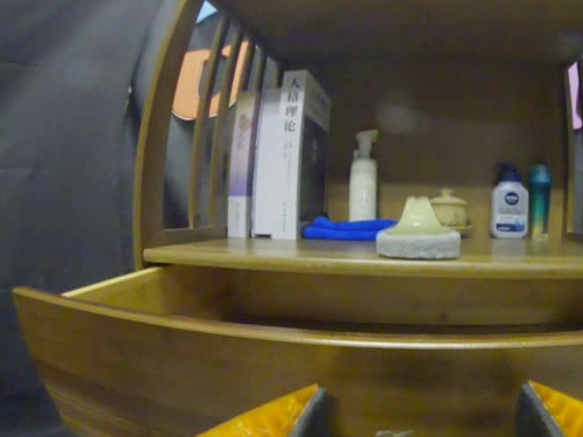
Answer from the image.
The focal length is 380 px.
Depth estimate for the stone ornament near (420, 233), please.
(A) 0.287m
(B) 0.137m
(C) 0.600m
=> (A) 0.287m
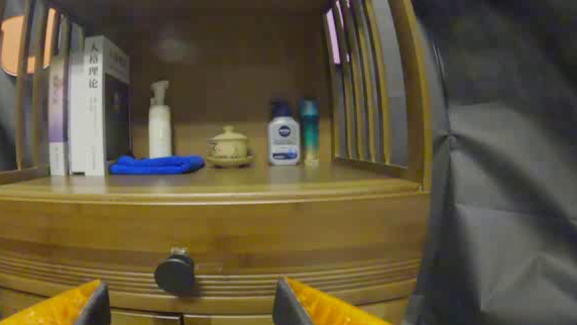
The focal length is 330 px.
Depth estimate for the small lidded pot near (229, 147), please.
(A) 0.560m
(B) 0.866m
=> (A) 0.560m
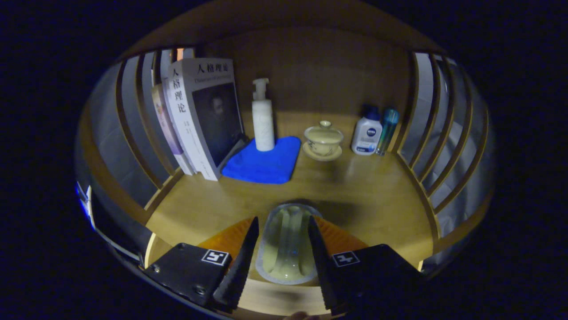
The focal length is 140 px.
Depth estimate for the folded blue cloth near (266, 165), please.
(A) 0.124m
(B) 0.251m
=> (B) 0.251m
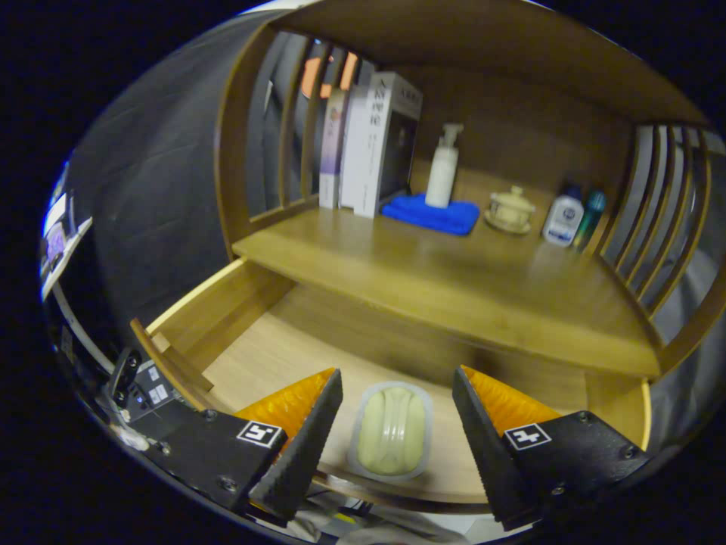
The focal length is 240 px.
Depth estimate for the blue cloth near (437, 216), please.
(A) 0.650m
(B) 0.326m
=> (B) 0.326m
